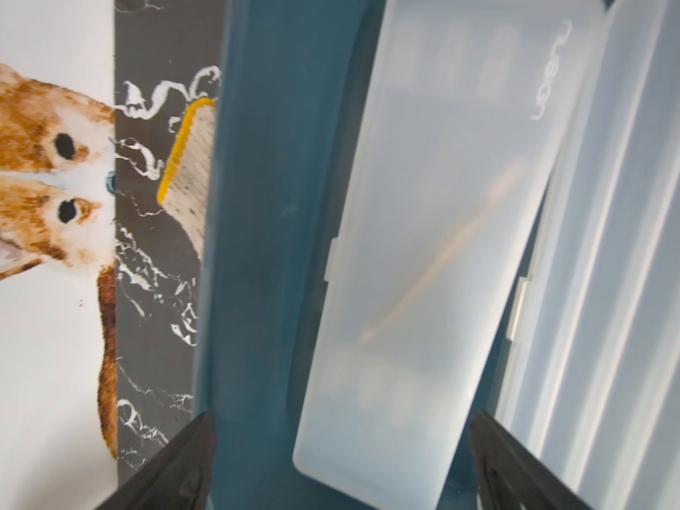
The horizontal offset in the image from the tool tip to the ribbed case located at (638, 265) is 10 cm right.
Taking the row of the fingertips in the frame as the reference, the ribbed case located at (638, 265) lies above it.
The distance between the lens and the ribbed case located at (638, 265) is 10 cm.
